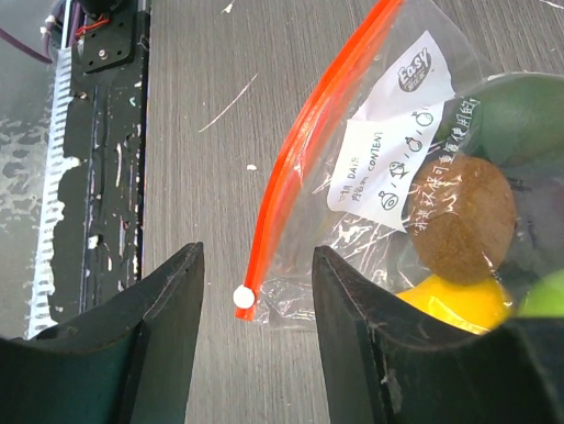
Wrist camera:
The distance from the gripper fingertips to the white slider at pixel (245, 294) is what?
=> 17 cm
Relative to my gripper, is the fake food at pixel (460, 209) on the left or the right?
=> right
How far is it, along the gripper's heading, from the fingertips to the fake food at pixel (460, 209)?
=> 6 cm
